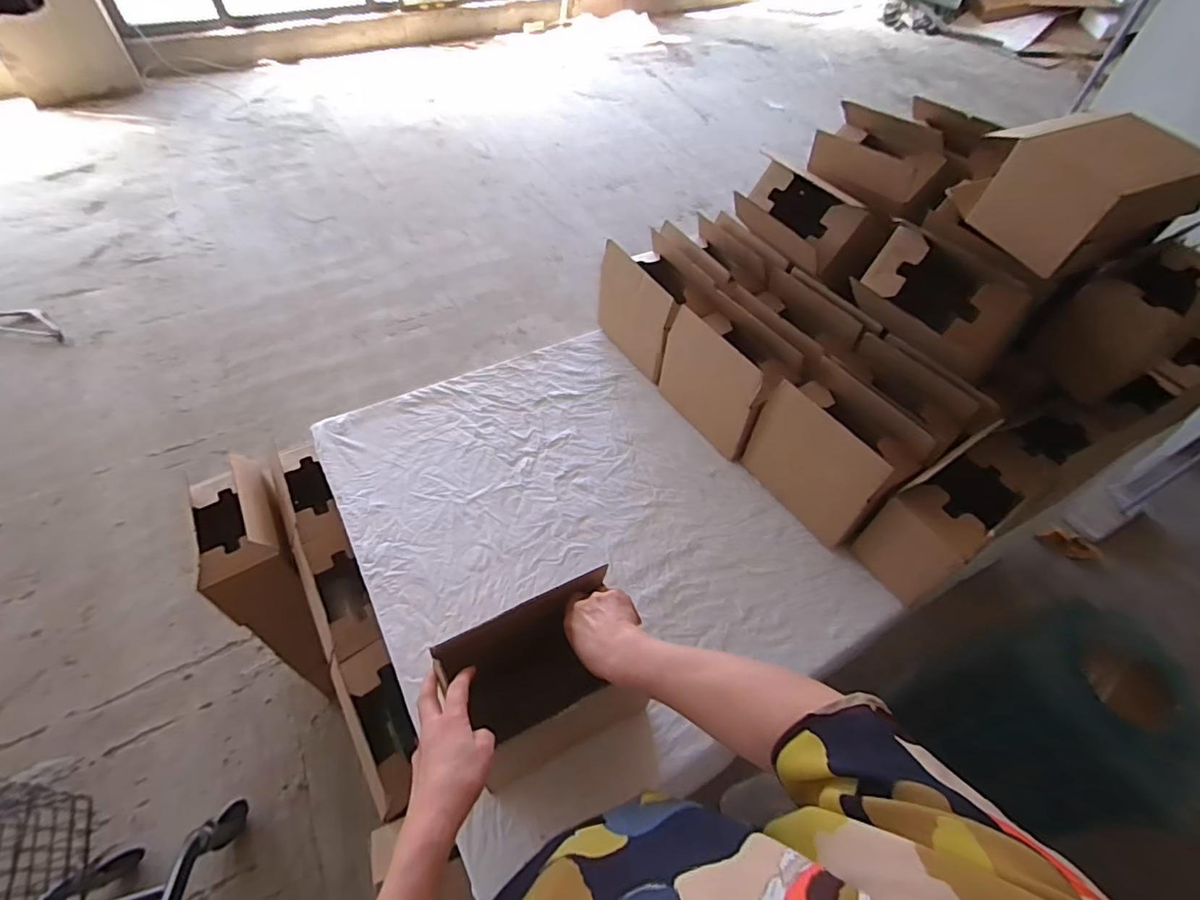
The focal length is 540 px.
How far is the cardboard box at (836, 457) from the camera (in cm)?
91.1
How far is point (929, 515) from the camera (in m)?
0.771
